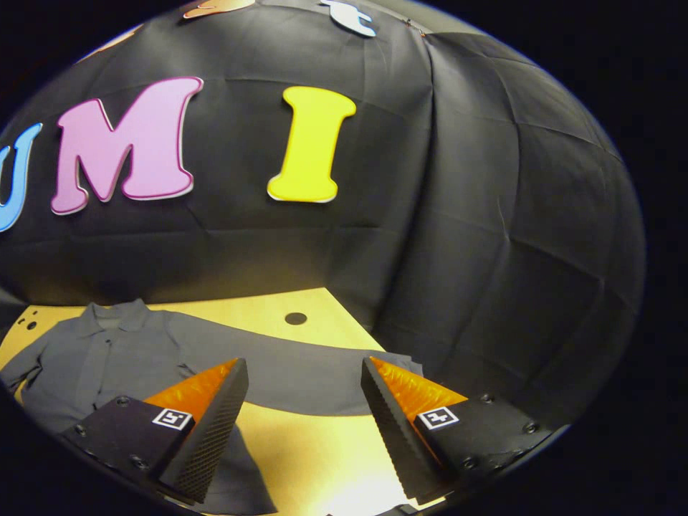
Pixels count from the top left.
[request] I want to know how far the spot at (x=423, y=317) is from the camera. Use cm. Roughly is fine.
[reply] 68
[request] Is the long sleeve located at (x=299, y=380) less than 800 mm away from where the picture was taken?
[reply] Yes.
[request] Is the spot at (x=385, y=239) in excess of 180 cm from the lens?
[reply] No.
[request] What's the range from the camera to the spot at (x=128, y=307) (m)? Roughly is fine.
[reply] 0.38
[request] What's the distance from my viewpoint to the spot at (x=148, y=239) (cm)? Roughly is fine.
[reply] 37
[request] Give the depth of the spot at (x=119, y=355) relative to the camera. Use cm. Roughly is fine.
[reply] 24
